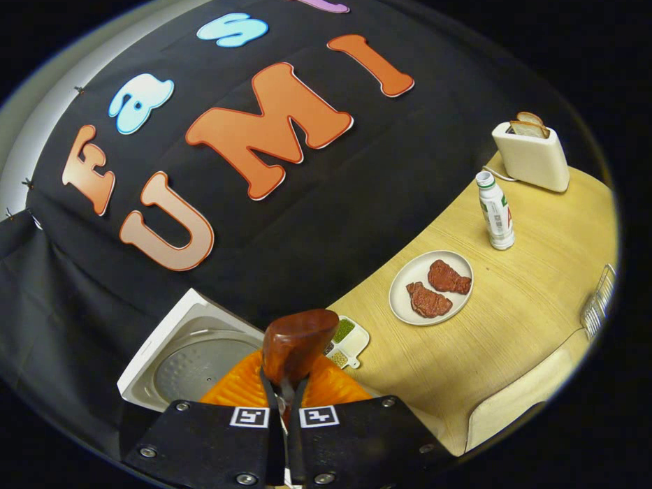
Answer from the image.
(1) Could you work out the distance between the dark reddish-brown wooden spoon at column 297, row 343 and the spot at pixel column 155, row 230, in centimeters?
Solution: Around 71 centimeters
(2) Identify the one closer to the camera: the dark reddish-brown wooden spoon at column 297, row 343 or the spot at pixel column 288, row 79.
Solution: The dark reddish-brown wooden spoon at column 297, row 343
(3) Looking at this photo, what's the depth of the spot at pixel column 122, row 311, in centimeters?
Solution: Around 47 centimeters
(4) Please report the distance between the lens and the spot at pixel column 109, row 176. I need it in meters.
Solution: Around 0.43 meters
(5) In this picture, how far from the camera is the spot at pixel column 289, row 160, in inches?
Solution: Around 22 inches
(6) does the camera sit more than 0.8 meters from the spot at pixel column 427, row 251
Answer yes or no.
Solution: No
